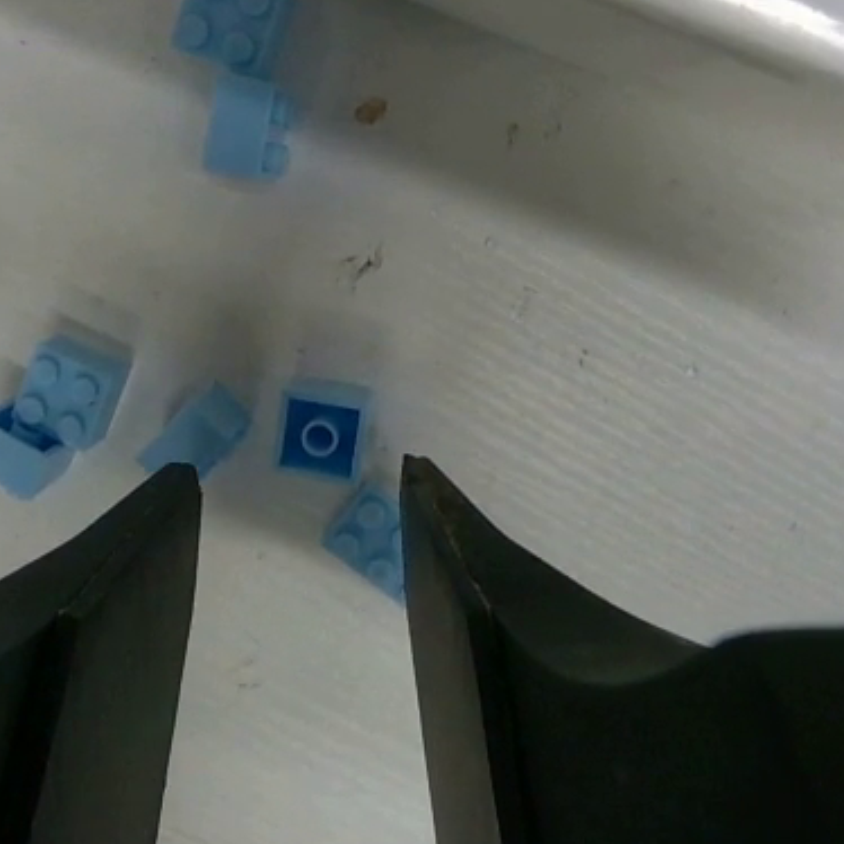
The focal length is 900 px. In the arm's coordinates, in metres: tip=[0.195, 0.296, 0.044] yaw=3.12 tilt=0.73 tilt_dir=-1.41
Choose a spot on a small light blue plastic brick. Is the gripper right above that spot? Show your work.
Small light blue plastic brick: at (206, 427)
Spot straight below the gripper: (309, 463)
Gap right in the image ≈ -0.018 m
Gap up in the image ≈ 0.007 m
Image right, in the arm's axes = (cos(yaw), sin(yaw)) = (cos(3.12), sin(3.12)) = (-1.000, 0.022)
Image up, in the arm's axes = (-sin(yaw), cos(yaw)) = (-0.022, -1.000)
Move = gap right × image right + gap up × image up = -0.018 × (-1.000, 0.022) + 0.007 × (-0.022, -1.000) = (0.018, -0.007) m
New position = tip + move = (0.195, 0.296) + (0.018, -0.007) = (0.213, 0.289) m
Distance to move = √(0.018² + (-0.007)²) = 0.019 m
Lined up (within 0.02 m)? 0.019 < 0.02, so yes
